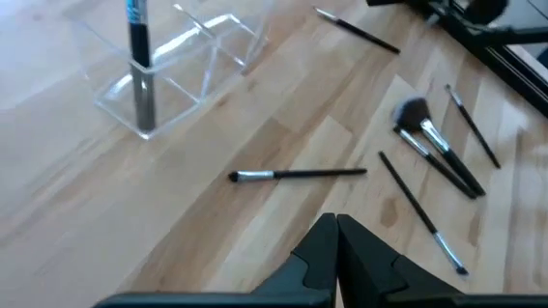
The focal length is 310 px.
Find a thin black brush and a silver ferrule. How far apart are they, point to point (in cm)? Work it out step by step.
Thin black brush: pixel (237, 177), depth ≈ 25.6 cm
Silver ferrule: pixel (430, 131), depth ≈ 38.4 cm
Gap across the image ≈ 21.4 cm
Depth gap = 38.4 - 25.6 = 12.8 cm
Straight-line distance = √(gap across the image² + depth gap²) = √(21.4² + 12.8²) = 24.9 cm
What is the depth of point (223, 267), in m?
0.23
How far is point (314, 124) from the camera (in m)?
0.32
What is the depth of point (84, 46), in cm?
25.1
